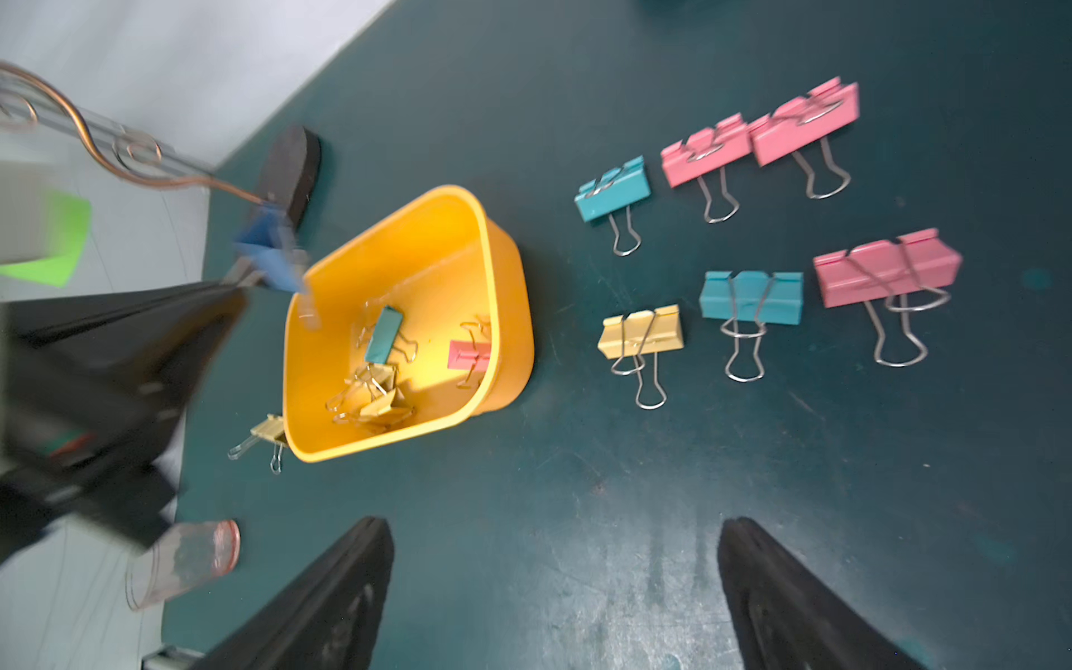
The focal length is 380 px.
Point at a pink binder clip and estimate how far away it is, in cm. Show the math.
Position in the image: (716, 147)
Opposite edges: (697, 132), (735, 212)
Apparent size = √((735 − 697)² + (212 − 132)²) = 89 px
Real size ≈ 5.7 cm
Distance from the camera = focal length × real size / apparent size = 380 × 5.7 / 89 = 24.3 cm
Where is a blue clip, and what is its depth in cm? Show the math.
Position in the image: (783, 303)
Opposite edges: (750, 321), (752, 271)
Apparent size = √((752 − 750)² + (321 − 271)²) = 50 px
Real size ≈ 2.9 cm
Distance from the camera = focal length × real size / apparent size = 380 × 2.9 / 50 = 22.0 cm
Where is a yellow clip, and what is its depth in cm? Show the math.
Position in the image: (664, 336)
Opposite edges: (600, 338), (680, 326)
Apparent size = √((680 − 600)² + (338 − 326)²) = 81 px
Real size ≈ 5.1 cm
Distance from the camera = focal length × real size / apparent size = 380 × 5.1 / 81 = 23.9 cm
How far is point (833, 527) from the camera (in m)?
0.191
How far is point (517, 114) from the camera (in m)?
0.345
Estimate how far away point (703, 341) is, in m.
0.236
